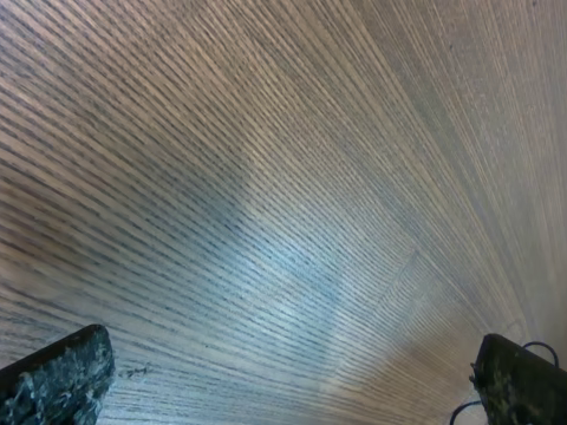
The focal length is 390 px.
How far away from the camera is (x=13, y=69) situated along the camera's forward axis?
8.6 cm

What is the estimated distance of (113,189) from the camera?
10.7 centimetres

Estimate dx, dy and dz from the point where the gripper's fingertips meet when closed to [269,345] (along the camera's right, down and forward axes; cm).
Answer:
(-0.9, 2.4, 7.1)

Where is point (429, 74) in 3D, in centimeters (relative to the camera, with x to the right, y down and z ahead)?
(6.6, -6.2, 17.0)

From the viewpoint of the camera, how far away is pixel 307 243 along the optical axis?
15.9 centimetres

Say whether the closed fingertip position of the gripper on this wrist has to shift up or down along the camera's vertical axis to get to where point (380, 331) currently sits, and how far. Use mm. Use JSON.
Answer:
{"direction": "down", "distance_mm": 35}

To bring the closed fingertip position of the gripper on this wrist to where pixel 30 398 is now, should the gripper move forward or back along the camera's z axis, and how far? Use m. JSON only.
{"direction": "back", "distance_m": 0.027}

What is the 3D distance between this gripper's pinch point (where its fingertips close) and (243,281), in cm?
5.4

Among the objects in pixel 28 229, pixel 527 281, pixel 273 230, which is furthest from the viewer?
pixel 527 281

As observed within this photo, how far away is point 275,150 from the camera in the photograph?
0.134m

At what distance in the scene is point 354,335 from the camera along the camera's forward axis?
0.204 meters

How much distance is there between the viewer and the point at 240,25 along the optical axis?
113mm

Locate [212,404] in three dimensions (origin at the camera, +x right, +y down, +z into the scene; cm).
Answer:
(-2.9, 7.8, 15.7)

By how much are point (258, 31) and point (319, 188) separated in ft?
0.204

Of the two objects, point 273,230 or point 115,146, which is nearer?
point 115,146

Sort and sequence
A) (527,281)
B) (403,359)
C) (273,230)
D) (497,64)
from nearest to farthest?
(273,230)
(497,64)
(403,359)
(527,281)

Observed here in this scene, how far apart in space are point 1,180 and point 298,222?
0.310 feet

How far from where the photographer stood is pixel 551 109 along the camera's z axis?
259 millimetres

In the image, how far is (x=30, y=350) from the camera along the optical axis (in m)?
0.108

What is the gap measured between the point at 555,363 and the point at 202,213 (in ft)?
2.242

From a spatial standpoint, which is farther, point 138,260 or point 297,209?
point 297,209

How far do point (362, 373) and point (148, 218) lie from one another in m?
0.165

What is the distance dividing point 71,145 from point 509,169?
10.10 inches

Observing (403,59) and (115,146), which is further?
(403,59)

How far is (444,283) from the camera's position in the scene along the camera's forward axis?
0.248m

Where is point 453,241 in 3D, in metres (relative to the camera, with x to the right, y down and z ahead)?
(0.106, 0.018, 0.236)

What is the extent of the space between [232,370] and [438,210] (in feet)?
0.456
